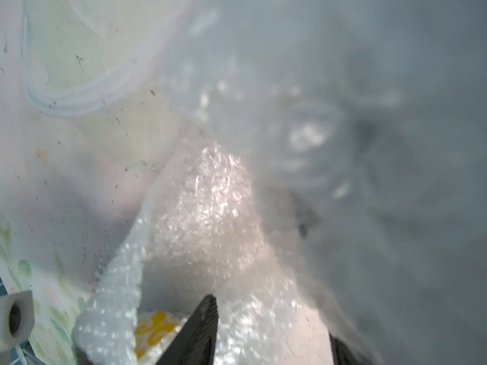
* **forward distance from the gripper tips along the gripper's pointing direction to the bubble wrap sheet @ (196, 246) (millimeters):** 48
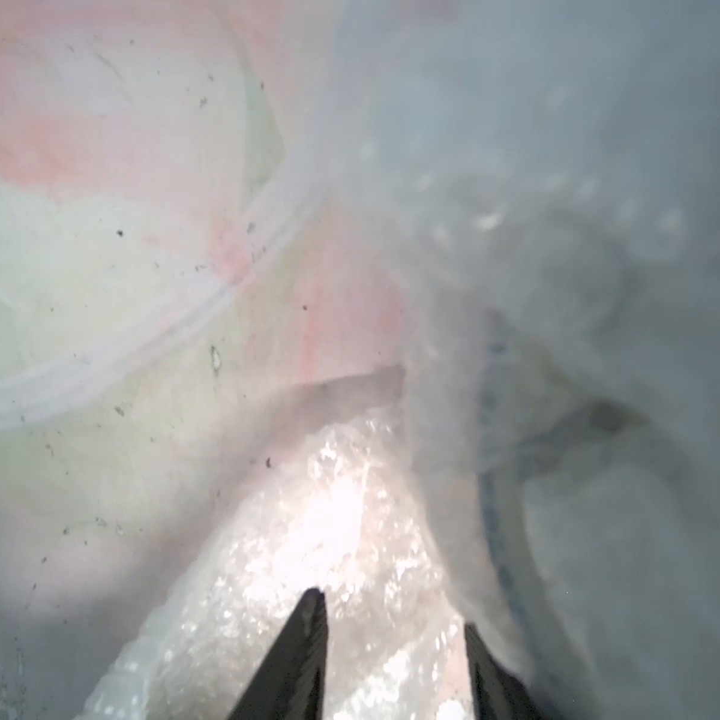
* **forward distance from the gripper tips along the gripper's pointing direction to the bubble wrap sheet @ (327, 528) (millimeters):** 36
